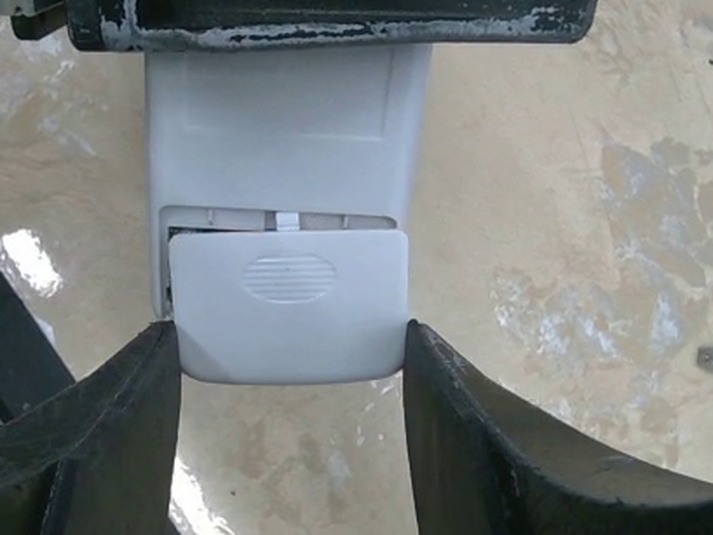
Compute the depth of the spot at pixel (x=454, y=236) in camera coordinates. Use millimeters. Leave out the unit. 322
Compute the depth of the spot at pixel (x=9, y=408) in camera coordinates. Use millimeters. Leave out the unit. 286
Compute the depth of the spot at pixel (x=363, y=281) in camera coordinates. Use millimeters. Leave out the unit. 141
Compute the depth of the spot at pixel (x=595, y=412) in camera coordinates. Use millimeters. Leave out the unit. 331
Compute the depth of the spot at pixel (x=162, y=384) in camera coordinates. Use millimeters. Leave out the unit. 112
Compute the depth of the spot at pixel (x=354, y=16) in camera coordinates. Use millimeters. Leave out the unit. 110
